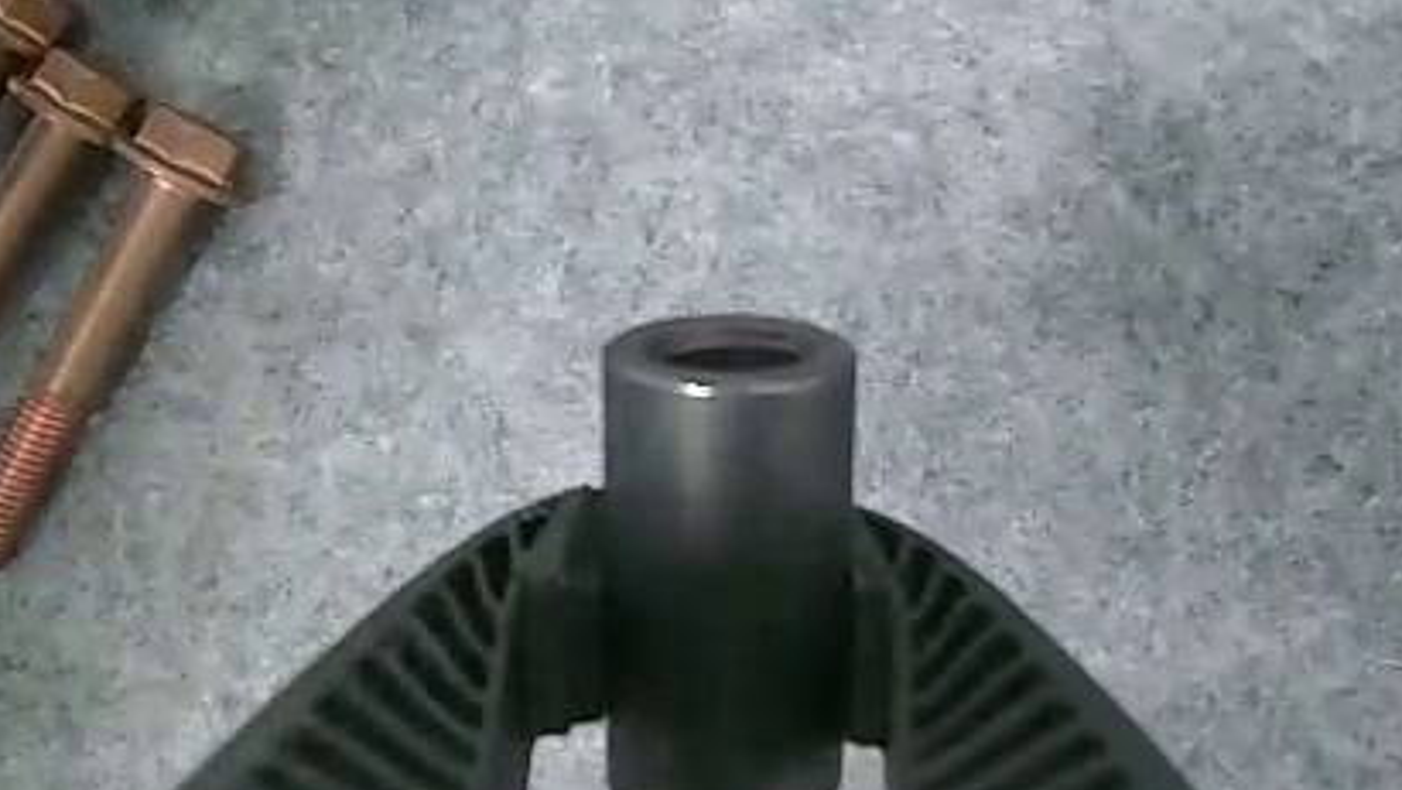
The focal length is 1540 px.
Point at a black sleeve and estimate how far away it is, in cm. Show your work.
Position in the image: (723, 548)
Opposite edges: (603, 576), (849, 576)
Span in the image = 849 - 603 = 246 px
Actual span ≈ 1.9 cm
Distance from the camera = focal length × actual span / span in the image = 1540 × 1.9 / 246 = 11.9 cm
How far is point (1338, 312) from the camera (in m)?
0.21
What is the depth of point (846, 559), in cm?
12.2
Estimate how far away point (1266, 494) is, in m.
0.20
